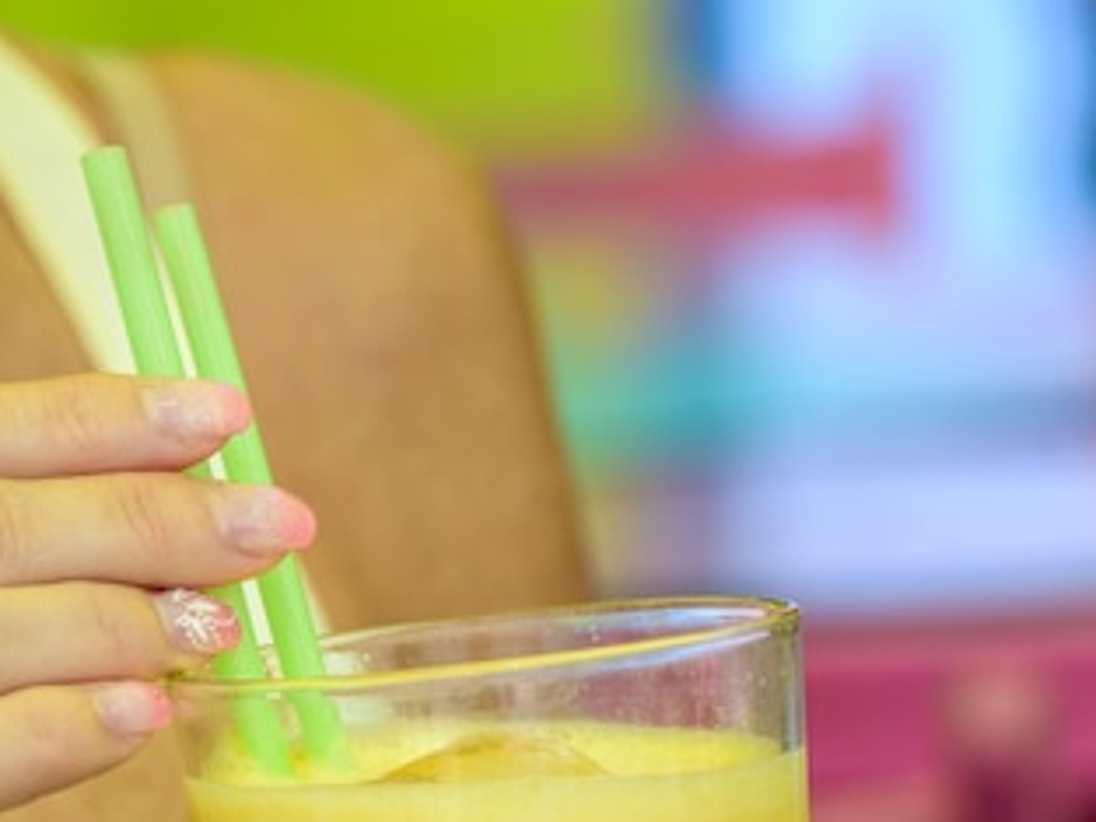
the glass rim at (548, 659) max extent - 8.1 centimetres.
